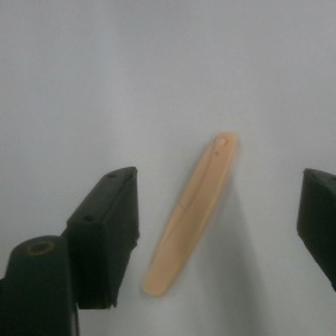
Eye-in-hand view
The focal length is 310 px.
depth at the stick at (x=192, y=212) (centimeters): 13.6
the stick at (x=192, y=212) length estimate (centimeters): 8.2
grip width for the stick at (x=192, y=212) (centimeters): 1.6
